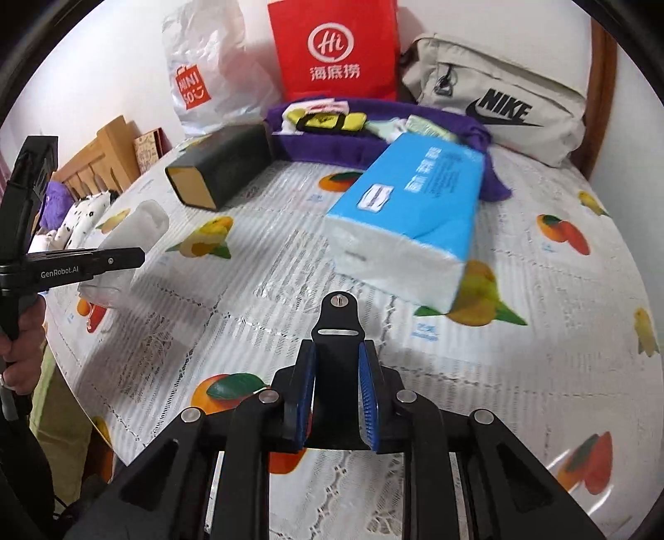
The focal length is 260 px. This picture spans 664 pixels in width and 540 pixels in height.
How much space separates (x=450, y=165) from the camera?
0.557 ft

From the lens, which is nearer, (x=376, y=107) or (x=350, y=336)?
(x=350, y=336)

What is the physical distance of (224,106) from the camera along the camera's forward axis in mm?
384

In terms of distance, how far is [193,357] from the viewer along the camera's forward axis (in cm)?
15.7

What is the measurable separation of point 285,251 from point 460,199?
0.142 m

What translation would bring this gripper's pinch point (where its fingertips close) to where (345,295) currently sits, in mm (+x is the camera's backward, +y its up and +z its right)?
(-18, 29, 3)

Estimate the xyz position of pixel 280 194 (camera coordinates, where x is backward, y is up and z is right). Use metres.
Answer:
(-0.264, 0.096, -0.063)

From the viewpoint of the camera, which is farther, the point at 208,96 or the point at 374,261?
the point at 208,96

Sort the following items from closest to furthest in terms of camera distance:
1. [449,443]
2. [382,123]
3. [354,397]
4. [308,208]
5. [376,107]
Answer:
[449,443]
[354,397]
[308,208]
[382,123]
[376,107]

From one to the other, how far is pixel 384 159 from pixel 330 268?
9.8 centimetres

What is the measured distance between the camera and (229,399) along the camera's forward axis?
5.47 inches

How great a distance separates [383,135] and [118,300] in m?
0.397

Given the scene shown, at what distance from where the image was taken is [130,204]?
1.046 ft

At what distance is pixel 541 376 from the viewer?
12.4 centimetres

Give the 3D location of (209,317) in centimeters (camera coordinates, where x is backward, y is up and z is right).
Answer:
(-17.6, -2.7, -9.7)

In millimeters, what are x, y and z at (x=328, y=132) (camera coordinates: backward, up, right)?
(-289, 194, -11)

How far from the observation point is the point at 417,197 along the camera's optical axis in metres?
0.147

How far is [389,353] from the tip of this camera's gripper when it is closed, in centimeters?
3.8

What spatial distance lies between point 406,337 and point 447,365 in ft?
0.107

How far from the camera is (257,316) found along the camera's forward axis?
0.174 meters

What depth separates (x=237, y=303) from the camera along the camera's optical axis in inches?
7.18

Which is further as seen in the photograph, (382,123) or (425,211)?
(382,123)

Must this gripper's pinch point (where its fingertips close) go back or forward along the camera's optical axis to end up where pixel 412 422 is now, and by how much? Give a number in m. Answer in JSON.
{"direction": "back", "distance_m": 0.063}

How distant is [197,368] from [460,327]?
18.3cm

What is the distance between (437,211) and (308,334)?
0.367ft

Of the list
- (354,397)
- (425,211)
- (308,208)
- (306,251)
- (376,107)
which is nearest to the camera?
(354,397)

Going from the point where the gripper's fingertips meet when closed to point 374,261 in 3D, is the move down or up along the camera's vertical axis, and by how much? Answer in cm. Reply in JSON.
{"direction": "up", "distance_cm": 4.9}
